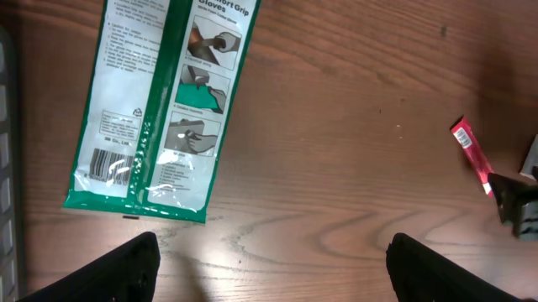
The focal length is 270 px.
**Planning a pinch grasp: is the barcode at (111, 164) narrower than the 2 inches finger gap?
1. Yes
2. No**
1

